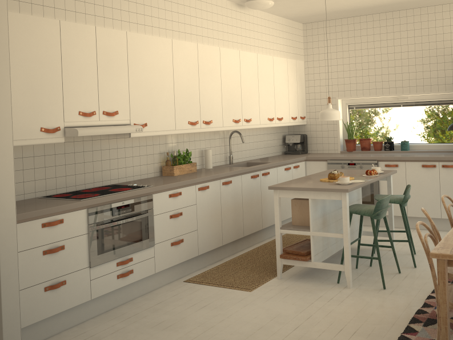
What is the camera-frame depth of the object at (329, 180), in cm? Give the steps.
Opposite edges: (320, 180), (354, 178)
Real span parallel to the image plane ≈ 33.2 cm
Span in pixels = √((354 - 320)² + (180 - 178)²) = 34 px
Focal length ≈ 510 px
Distance from the camera = focal length × real span / span in pixels = 510 × 33.2 / 34 = 498.0 cm
